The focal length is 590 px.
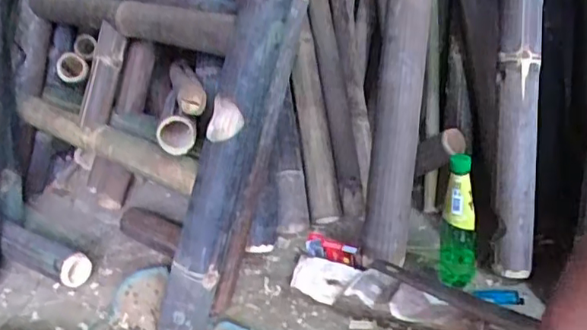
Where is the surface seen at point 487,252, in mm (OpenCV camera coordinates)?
(324, 147, 985)

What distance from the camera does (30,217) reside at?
121.4cm

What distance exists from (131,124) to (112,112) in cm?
4.6

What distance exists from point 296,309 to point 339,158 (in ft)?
1.119

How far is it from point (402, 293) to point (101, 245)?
59.1 cm

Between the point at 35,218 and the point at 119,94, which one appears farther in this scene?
the point at 35,218

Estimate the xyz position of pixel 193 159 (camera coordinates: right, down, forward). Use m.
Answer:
(-0.148, -0.008, 0.873)

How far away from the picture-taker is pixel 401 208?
97.3 centimetres

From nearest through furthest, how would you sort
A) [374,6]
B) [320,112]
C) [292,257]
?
[292,257] → [320,112] → [374,6]

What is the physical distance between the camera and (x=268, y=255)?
104.9cm

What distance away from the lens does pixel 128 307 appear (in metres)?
0.893

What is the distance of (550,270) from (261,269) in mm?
469

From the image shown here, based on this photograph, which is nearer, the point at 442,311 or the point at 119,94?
the point at 442,311

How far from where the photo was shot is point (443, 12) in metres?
1.140

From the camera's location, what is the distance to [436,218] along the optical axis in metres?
1.107

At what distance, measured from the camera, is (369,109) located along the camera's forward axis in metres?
1.194

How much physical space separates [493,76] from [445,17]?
0.221 m

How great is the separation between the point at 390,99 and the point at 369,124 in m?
0.211

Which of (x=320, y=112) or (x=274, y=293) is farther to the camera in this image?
(x=320, y=112)

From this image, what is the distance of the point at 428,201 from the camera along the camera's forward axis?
1200 millimetres

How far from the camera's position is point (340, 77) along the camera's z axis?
1.216 meters

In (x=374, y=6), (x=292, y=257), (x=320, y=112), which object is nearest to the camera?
(x=292, y=257)

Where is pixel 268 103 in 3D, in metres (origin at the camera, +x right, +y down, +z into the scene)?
(-0.036, -0.091, 0.864)
